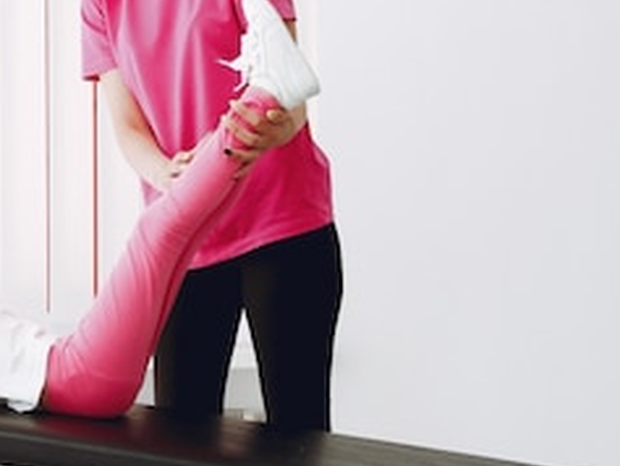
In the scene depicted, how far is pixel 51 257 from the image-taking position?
2.95 m

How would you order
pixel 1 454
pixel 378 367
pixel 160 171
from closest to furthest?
pixel 1 454 < pixel 160 171 < pixel 378 367

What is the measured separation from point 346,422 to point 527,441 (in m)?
0.37

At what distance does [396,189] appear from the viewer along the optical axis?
2.89 m

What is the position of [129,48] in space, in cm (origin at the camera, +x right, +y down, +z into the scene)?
(-28, -28, 213)

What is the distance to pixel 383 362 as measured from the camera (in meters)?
2.89

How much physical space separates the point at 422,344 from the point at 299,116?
1.14 meters

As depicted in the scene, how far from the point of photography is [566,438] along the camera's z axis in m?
2.91

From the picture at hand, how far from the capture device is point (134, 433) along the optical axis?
1.67 metres

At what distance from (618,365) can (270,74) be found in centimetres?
146

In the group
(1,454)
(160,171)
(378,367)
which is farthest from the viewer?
(378,367)

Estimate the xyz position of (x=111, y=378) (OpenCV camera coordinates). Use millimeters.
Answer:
(-259, 189, 1801)

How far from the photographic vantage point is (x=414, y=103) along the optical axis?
2892mm

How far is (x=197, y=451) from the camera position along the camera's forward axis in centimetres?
158

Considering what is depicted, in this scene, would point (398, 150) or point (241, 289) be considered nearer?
point (241, 289)

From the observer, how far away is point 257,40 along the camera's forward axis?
1.74 meters

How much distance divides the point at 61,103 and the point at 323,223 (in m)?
1.03

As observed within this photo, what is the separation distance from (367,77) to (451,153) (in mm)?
231

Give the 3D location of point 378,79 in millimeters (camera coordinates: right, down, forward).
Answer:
(137, -313, 2892)

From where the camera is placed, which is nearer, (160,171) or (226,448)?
(226,448)

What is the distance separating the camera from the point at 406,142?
289 cm

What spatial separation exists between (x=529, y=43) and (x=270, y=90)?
1.33m

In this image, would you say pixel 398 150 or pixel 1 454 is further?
pixel 398 150
